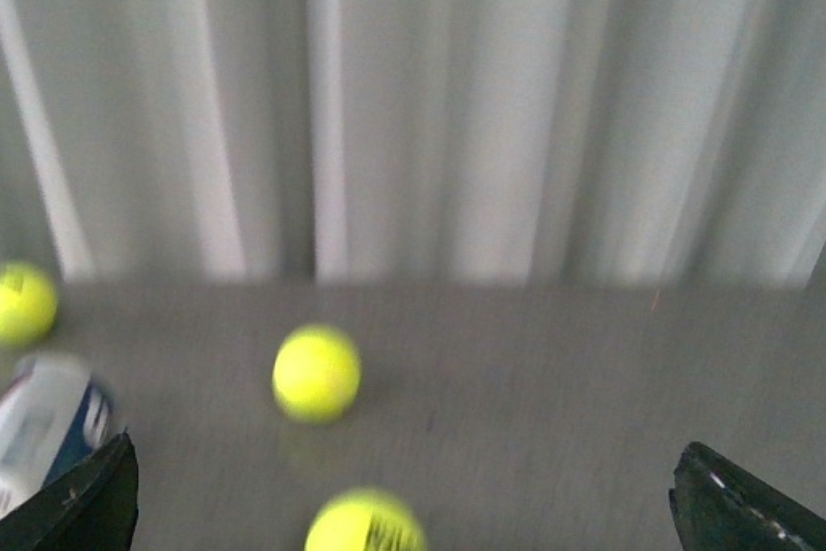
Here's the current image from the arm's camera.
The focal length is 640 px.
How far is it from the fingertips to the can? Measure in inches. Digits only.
14.5
